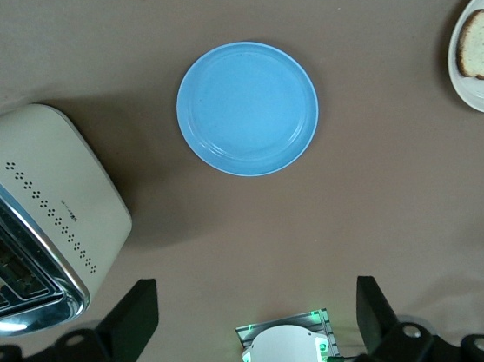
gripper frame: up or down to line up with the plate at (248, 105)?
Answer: up
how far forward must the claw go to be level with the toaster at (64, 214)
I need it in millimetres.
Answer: ~238 millimetres
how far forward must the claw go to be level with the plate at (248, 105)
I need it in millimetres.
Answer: ~333 millimetres
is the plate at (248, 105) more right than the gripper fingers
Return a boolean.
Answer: false
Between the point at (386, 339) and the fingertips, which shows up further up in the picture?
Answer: the fingertips
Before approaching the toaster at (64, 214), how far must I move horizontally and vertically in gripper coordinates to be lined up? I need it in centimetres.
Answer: 25.2 centimetres to the left, then 2.9 centimetres down
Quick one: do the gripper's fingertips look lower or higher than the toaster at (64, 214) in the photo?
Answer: lower
